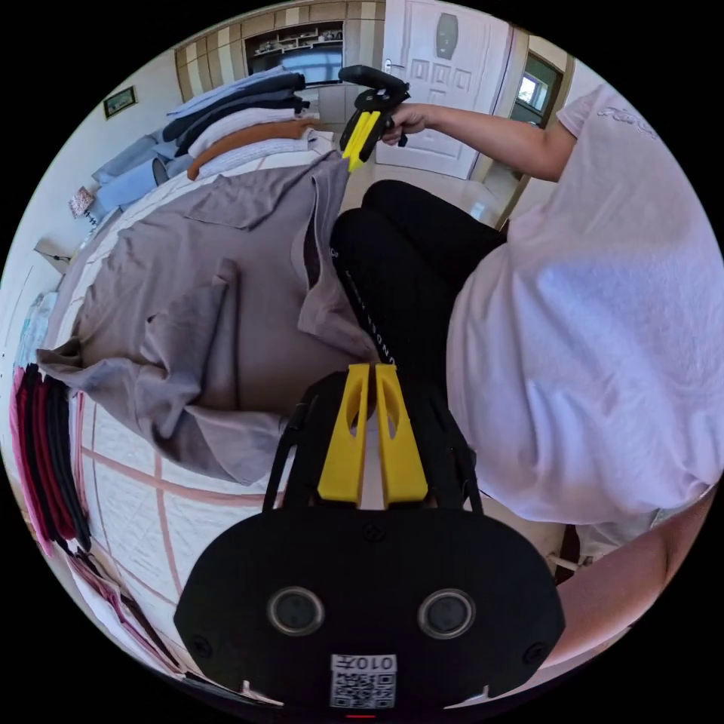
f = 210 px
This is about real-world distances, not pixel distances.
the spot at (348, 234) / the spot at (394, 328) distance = 0.22 metres.
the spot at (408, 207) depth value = 0.35 metres.
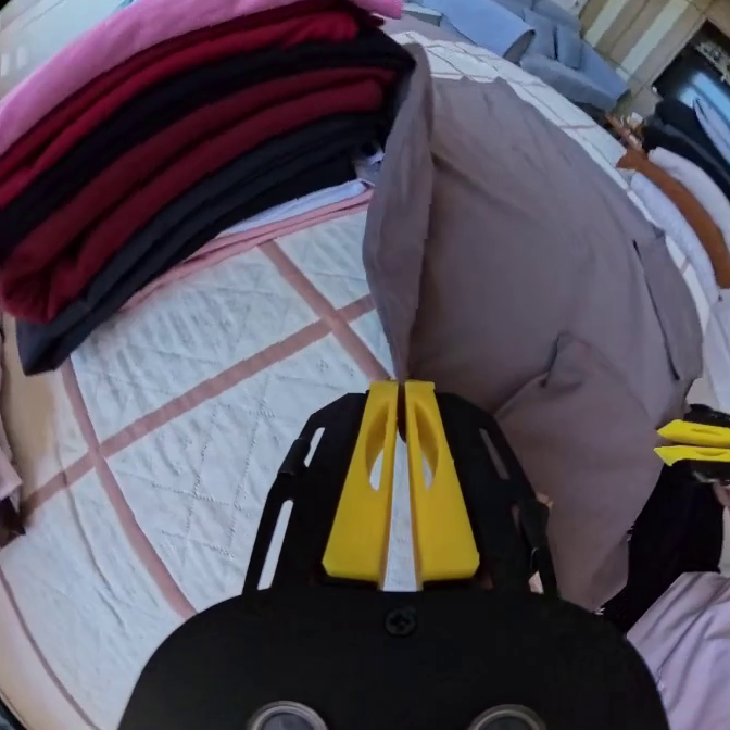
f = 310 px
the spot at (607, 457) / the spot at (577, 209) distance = 0.35 metres.
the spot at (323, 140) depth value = 0.19 metres.
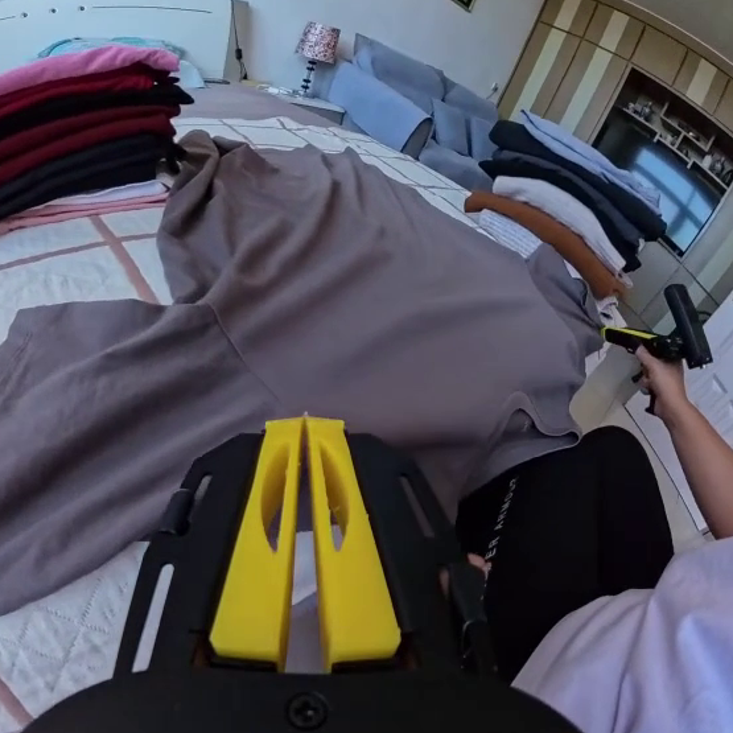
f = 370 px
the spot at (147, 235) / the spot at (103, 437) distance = 0.28 metres.
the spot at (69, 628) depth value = 0.12 metres.
